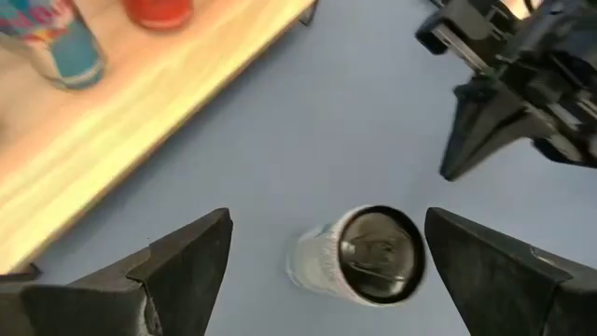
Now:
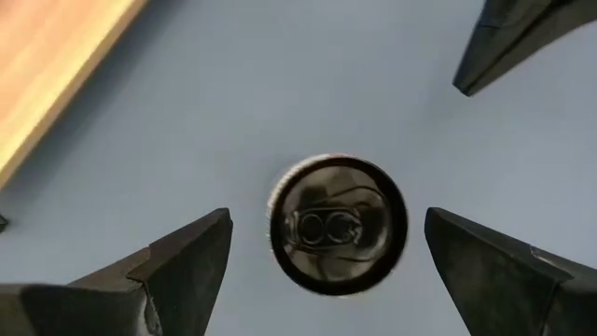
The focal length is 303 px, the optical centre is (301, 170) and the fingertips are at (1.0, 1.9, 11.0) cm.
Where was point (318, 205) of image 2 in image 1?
[366, 239]
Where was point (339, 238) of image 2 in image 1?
[381, 261]
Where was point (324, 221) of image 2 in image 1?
[372, 251]
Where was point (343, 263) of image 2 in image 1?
[385, 284]
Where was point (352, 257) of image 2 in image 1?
[390, 279]
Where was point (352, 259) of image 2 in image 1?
[390, 281]
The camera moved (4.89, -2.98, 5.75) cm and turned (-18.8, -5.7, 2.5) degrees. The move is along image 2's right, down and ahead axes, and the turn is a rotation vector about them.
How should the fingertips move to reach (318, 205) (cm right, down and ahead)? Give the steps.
In image 1: (366, 239)
Lens distortion: small
Without the rotation = (366, 239) rotated by (18.8, 5.7, -2.5) degrees = (398, 135)
Shift in x = 398 - 318 = 80 px
Pixels from centre = 398 - 301 = 97 px
Depth = (focal length · move right - pixels from centre · move ahead) / shift = (303 · 4.89 - 97 · 5.75) / 80 = (1481.67 - 557.75) / 80 = 923.92 / 80 = 11.5 cm
Right of the camera = (x - centre x) · depth / focal length = (318 - 301) · 11.5 / 303 = 0.6 cm
Down from the camera = (y - centre y) · depth / focal length = (205 - 170) · 11.5 / 303 = 1.3 cm
From the fingertips = (right, down, depth) - fingertips = (0.6, 1.3, 11.5) - (1.0, 1.9, 11.0) = (-0.4, -0.6, 0.5) cm
Between the fingers? maybe
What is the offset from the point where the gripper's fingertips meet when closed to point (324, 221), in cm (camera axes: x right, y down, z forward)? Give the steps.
In image 1: (372, 251)
Lens distortion: small
Without the rotation = (372, 251) rotated by (18.8, 5.7, -2.5) degrees = (403, 147)
Shift in x = 403 - 324 = 79 px
Pixels from centre = 403 - 301 = 102 px
Depth = (focal length · move right - pixels from centre · move ahead) / shift = (303 · 4.89 - 102 · 5.75) / 79 = (1481.67 - 586.5) / 79 = 895.17 / 79 = 11.3 cm
Right of the camera = (x - centre x) · depth / focal length = (324 - 301) · 11.3 / 303 = 0.9 cm
Down from the camera = (y - centre y) · depth / focal length = (221 - 170) · 11.3 / 303 = 1.9 cm
From the fingertips = (right, down, depth) - fingertips = (0.9, 1.9, 11.3) - (1.0, 1.9, 11.0) = (-0.1, 0.0, 0.3) cm
Between the fingers? yes
